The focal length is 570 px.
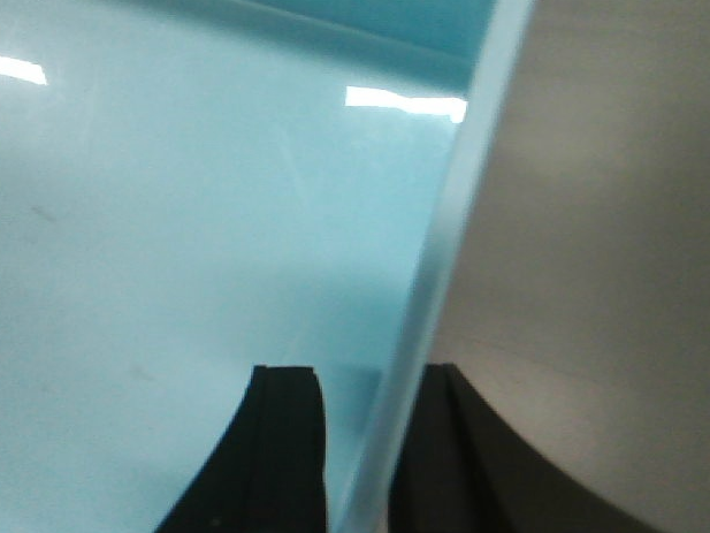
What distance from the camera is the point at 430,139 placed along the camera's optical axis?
18.5 centimetres

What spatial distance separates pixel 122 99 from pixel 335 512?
14.8cm

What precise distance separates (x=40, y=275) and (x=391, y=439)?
158 millimetres

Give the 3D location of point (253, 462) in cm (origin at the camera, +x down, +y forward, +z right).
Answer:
(2.7, 7.9, -1.4)

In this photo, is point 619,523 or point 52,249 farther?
point 52,249

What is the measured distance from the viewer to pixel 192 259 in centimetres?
19.2

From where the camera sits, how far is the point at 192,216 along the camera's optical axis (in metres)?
0.19

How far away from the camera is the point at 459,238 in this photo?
28.3 cm

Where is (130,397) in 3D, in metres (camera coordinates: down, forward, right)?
(0.044, 0.195, -0.076)

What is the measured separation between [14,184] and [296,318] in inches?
4.26

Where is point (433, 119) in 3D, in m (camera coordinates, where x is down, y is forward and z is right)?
(-0.048, 0.185, 0.025)

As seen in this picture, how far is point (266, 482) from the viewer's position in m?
0.07

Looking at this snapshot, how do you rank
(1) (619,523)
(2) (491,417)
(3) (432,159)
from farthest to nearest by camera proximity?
(3) (432,159), (2) (491,417), (1) (619,523)

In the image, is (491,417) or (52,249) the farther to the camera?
(52,249)

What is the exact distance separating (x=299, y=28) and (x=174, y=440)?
0.14m

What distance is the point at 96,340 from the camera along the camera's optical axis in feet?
0.64

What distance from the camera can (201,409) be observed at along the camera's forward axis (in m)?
0.20

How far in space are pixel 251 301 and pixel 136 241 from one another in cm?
4.4

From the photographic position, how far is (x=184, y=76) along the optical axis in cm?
18.9

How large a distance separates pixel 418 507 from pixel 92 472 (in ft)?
0.52

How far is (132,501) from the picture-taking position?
0.19m

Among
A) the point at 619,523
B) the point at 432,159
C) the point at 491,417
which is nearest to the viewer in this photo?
the point at 619,523

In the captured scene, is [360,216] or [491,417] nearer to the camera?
[491,417]
